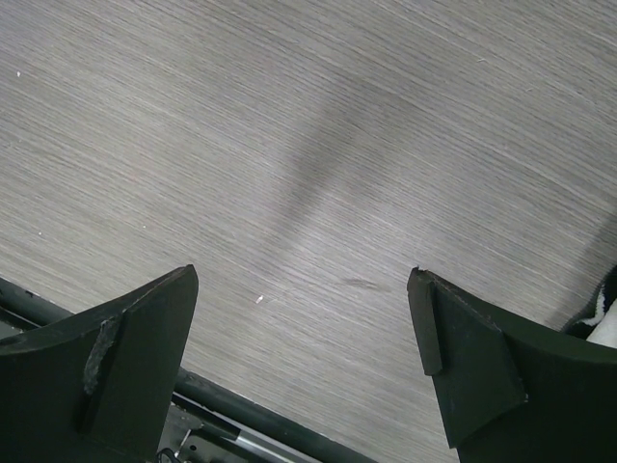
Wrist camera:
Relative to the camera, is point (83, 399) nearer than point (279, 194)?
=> Yes.
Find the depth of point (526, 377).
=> 71 mm.
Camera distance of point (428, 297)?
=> 128 mm.
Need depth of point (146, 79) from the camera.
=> 275 mm.
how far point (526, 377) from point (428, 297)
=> 57 mm.
